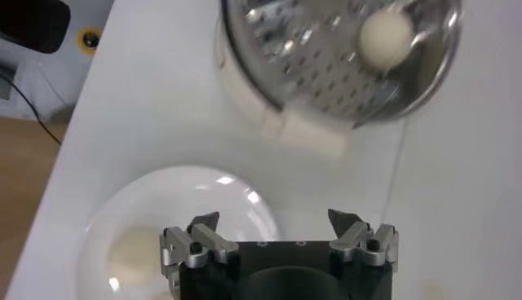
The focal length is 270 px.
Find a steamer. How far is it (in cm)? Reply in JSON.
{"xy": [327, 56], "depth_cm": 36.0}
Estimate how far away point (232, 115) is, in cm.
46.7
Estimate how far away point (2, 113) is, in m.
0.833
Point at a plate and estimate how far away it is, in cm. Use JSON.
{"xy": [175, 216], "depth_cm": 43.1}
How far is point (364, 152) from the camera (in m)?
0.543
